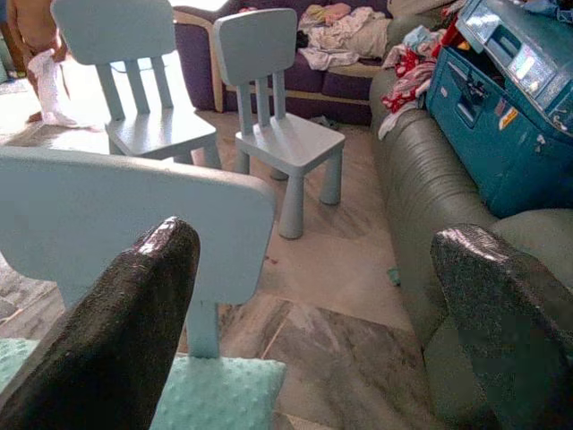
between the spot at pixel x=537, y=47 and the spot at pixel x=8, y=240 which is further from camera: the spot at pixel x=537, y=47
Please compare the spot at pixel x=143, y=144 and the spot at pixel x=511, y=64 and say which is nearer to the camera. the spot at pixel x=511, y=64
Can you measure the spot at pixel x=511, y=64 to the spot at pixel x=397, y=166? ~39.6 centimeters
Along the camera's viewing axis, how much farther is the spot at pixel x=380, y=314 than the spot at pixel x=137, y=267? ~95.1 centimeters
